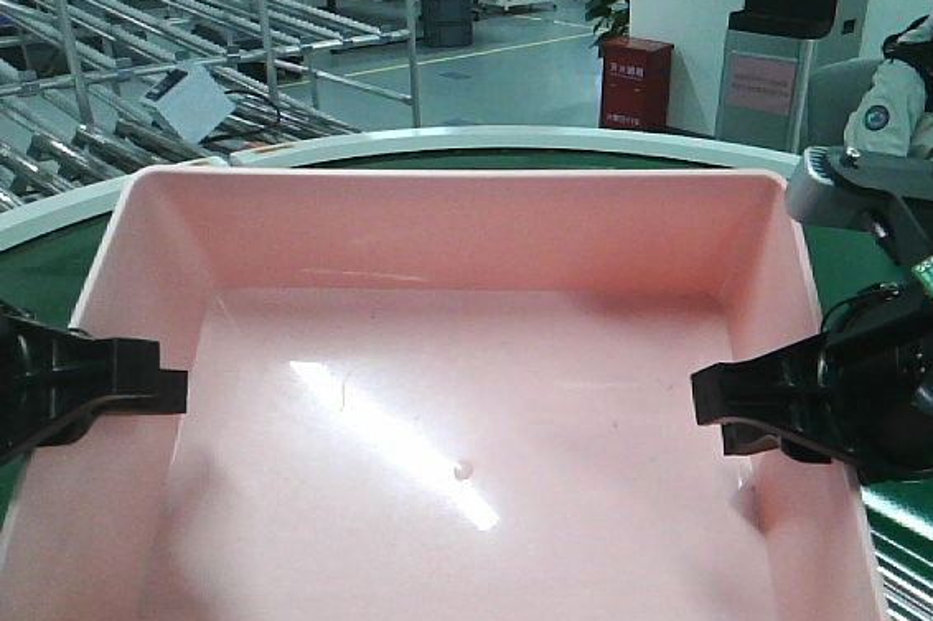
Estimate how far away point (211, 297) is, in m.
0.463
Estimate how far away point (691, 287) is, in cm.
47.2
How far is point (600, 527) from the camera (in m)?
0.402
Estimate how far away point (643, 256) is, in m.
0.449
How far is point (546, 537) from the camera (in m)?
0.399
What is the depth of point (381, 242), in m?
0.437
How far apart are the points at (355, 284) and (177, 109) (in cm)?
169.6
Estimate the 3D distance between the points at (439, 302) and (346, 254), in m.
0.061
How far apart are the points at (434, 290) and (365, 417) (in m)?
0.087
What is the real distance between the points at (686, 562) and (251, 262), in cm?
28.0
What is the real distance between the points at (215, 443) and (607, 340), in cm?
21.9
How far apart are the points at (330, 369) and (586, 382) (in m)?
0.140
